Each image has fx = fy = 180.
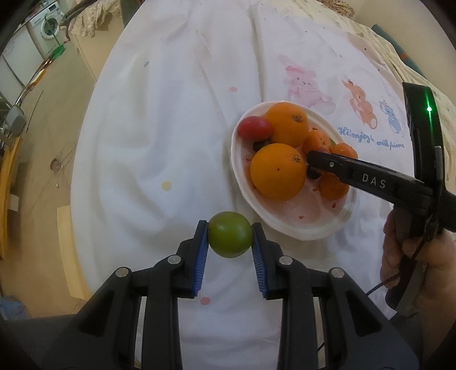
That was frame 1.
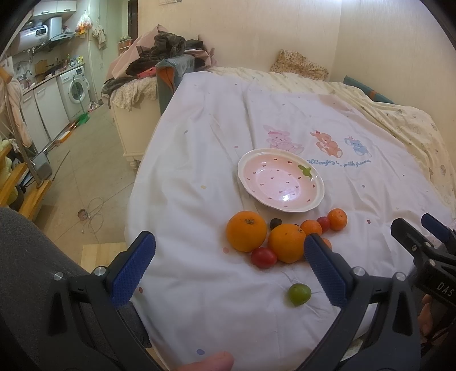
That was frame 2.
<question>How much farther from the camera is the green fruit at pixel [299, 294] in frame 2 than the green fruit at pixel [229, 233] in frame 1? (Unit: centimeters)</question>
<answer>7.7 cm</answer>
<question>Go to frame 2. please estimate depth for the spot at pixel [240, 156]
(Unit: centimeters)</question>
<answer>around 42.5 cm</answer>
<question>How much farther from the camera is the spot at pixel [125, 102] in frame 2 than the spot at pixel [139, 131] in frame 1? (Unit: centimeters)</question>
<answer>49.8 cm</answer>
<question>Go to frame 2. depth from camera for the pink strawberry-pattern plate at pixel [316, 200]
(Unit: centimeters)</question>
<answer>around 32.8 cm</answer>
